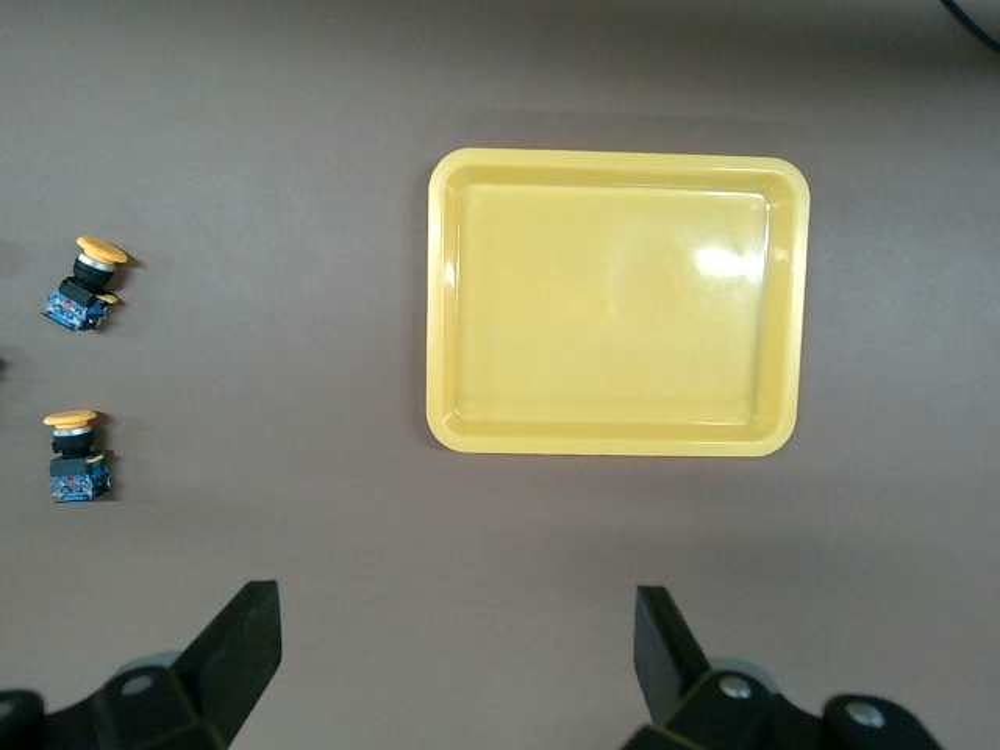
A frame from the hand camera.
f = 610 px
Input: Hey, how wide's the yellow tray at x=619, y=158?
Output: 13.2 in
